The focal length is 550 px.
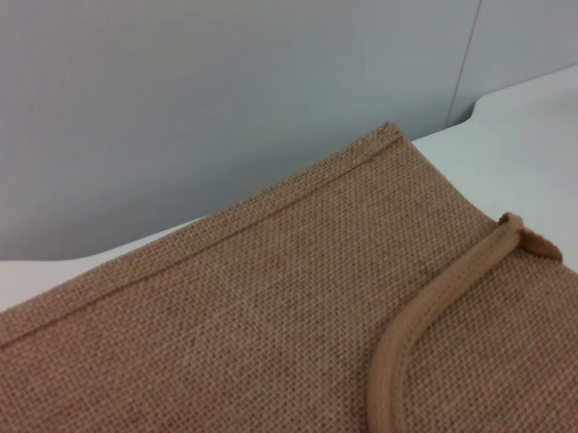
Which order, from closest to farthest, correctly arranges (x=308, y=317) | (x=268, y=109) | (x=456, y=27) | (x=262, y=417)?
(x=262, y=417) → (x=308, y=317) → (x=268, y=109) → (x=456, y=27)

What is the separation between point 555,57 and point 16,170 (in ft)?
1.564

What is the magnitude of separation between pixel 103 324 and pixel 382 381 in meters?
0.117

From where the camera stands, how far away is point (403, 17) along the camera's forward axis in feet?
1.214

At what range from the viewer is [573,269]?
0.314 metres

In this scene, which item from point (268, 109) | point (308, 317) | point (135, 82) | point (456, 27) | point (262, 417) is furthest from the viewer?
point (456, 27)

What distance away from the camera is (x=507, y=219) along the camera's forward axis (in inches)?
11.85

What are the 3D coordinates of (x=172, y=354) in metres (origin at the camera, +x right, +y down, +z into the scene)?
(-0.045, 0.056, 0.225)

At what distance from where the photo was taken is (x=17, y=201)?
0.925 feet

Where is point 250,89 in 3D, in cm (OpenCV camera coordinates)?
(-1.9, -7.7, 32.7)

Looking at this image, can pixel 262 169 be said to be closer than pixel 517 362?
No

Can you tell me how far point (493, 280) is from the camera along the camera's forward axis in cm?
27.7

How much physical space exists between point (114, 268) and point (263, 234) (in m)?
0.073

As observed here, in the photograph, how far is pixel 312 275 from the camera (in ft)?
0.861

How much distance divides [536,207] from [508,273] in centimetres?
9.1

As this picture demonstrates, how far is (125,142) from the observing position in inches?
11.73

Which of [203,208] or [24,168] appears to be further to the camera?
[203,208]

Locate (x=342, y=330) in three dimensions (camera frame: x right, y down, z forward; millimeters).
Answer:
(26, 49, 243)

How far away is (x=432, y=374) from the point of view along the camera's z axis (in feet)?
0.767

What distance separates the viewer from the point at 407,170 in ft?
1.066

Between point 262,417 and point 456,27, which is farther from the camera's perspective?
point 456,27

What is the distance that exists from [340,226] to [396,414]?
0.334 feet

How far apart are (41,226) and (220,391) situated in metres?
0.147
